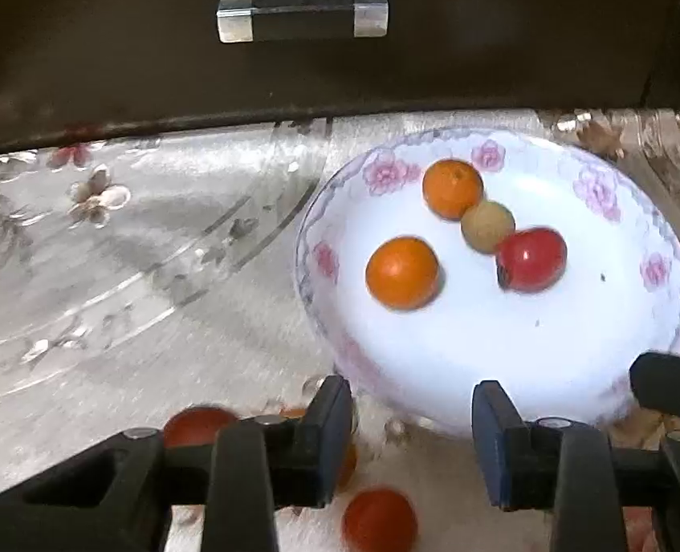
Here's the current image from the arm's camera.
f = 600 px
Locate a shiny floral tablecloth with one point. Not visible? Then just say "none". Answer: (46, 276)
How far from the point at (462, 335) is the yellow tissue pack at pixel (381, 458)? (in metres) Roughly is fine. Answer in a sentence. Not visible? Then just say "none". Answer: none
